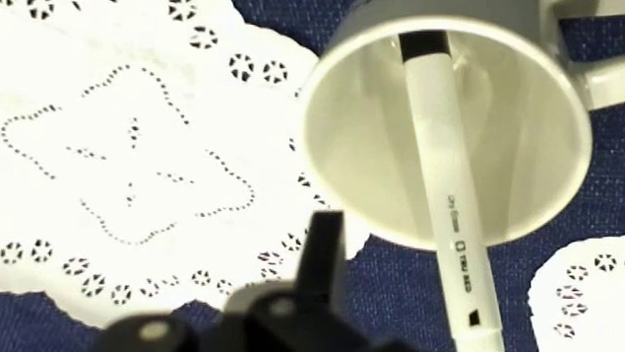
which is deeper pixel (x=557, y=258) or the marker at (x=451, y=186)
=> pixel (x=557, y=258)
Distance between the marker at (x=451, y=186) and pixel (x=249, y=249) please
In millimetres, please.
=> 185
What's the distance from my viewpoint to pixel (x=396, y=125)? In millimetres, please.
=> 260
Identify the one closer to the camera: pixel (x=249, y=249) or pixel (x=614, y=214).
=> pixel (x=614, y=214)
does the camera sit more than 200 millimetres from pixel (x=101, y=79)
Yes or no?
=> Yes.
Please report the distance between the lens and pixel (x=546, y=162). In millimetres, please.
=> 239
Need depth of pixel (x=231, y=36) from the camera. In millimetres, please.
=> 314
